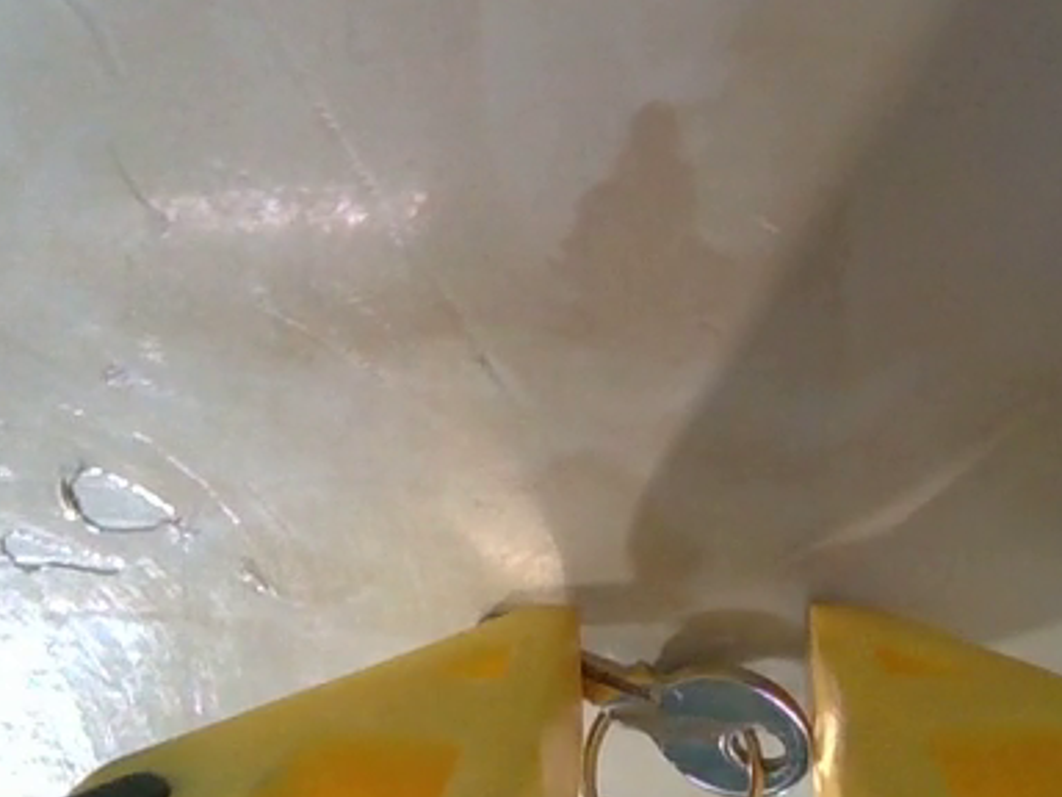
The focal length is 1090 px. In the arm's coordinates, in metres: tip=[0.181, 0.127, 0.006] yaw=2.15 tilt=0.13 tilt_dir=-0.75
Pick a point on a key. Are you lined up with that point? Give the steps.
Key: at (701, 718)
Where the gripper would land: (693, 658)
Error right in the picture ≈ 0.001 m
Error up in the picture ≈ -0.006 m
Picture right, in the arm's axes = (cos(yaw), sin(yaw)) = (cos(2.15), sin(2.15)) = (-0.547, 0.837)
Picture up, in the arm's axes = (-sin(yaw), cos(yaw)) = (-0.837, -0.547)
Move = error right × picture right + error up × picture up = 0.001 × (-0.547, 0.837) + (-0.006) × (-0.837, -0.547) = (0.004, 0.004) m
Target = tip + move = (0.181, 0.127) + (0.004, 0.004) = (0.185, 0.131) m
Distance to move = √(0.004² + 0.004²) = 0.006 m
Lined up (within 0.02 m)? 0.006 < 0.02, so yes
